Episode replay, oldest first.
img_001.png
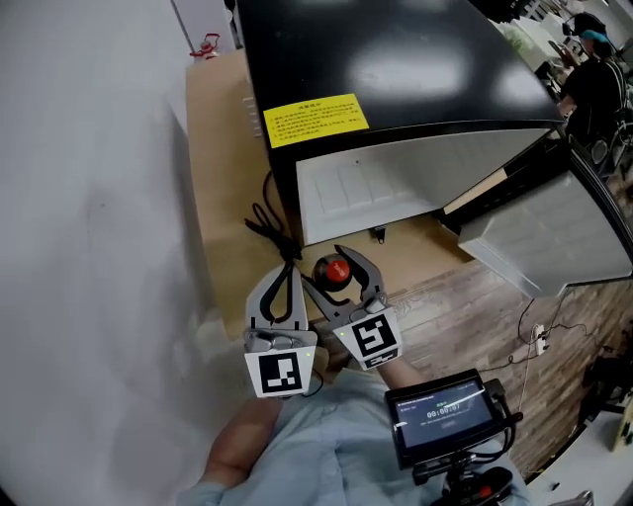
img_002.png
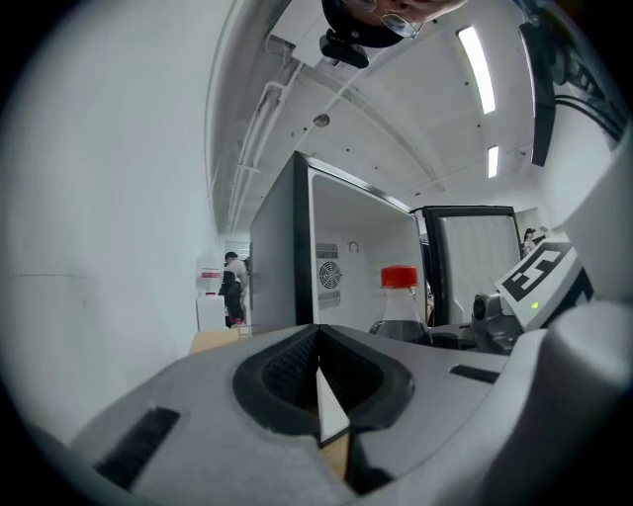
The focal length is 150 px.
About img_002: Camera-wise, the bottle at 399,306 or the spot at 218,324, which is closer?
The bottle at 399,306

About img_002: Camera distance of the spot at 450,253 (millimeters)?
327 mm

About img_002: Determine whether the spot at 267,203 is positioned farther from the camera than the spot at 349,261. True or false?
False

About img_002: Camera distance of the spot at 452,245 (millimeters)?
331 mm

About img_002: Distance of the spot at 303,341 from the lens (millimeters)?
86 mm

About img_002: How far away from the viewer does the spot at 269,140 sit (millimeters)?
1793 mm

